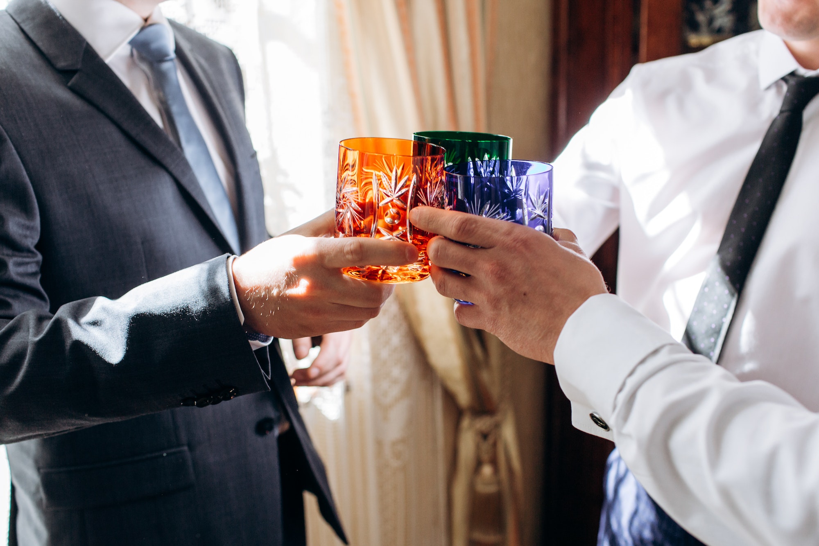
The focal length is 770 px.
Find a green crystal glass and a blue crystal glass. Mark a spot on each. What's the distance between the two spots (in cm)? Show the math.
Green crystal glass: pixel (467, 145), depth ≈ 58.8 cm
Blue crystal glass: pixel (501, 192), depth ≈ 56.0 cm
Gap in the image plane ≈ 4.5 cm
Depth gap = 58.8 − 56.0 = 2.8 cm
Straight-line distance = √(gap in the image plane² + depth gap²) = √(4.5² + 2.8²) = 5.3 cm
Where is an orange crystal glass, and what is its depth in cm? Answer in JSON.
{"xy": [388, 197], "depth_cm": 55.0}
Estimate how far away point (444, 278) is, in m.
0.590
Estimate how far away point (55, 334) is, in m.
0.579
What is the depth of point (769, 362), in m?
0.705
